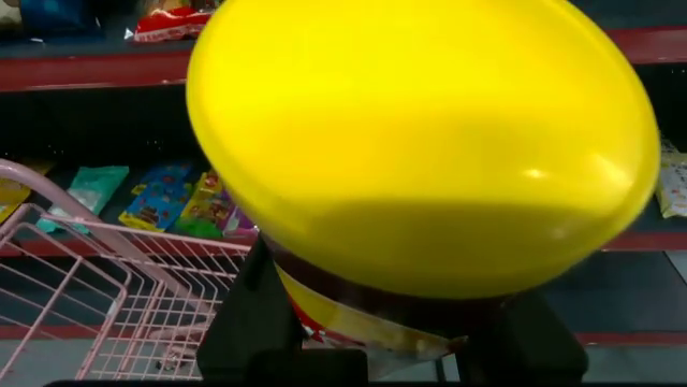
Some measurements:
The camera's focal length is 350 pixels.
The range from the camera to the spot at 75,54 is 47 centimeters.
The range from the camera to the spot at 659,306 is 100 centimeters.
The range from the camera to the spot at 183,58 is 45 centimeters.
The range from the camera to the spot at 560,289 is 105 centimeters.
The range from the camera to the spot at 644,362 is 103 centimeters.
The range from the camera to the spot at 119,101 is 82 centimeters.
